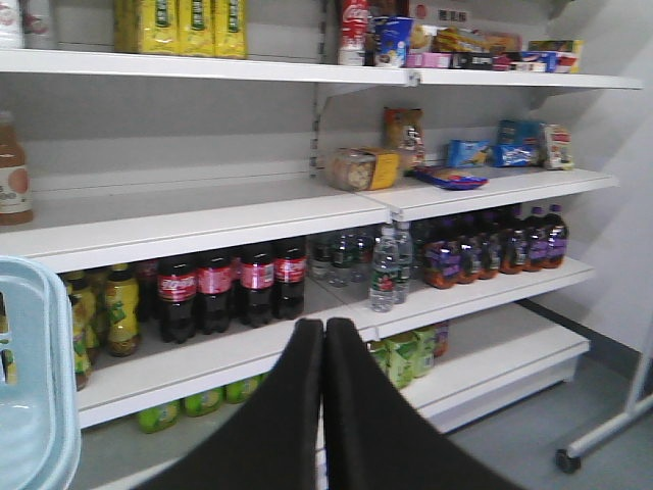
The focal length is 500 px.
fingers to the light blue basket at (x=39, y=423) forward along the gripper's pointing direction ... 17.7 centimeters
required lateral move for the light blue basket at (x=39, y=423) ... Left
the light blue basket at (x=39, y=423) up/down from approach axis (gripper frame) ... Down 17.7 centimeters
